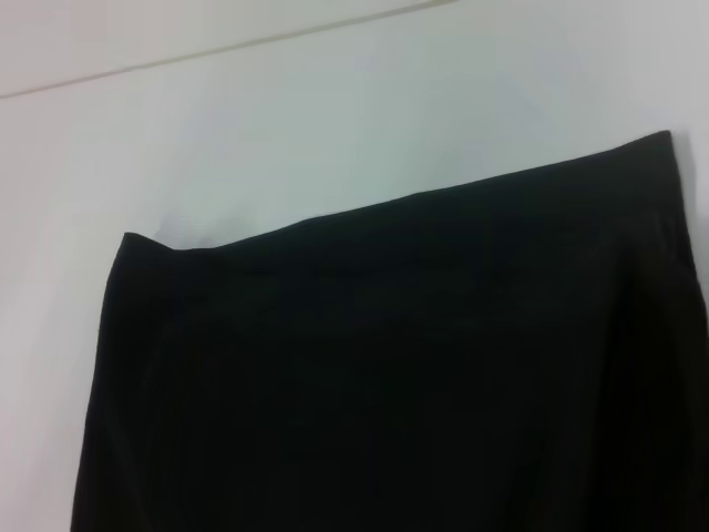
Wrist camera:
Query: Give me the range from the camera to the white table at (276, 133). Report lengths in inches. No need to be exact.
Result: 14 in
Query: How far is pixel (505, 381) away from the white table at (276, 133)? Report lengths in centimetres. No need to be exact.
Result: 19 cm
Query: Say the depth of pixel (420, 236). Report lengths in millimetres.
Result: 291 mm
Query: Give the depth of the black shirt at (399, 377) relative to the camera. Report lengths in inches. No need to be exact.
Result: 11 in
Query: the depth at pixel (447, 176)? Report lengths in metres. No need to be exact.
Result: 0.30 m
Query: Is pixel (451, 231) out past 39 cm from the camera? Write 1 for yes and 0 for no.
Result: 0
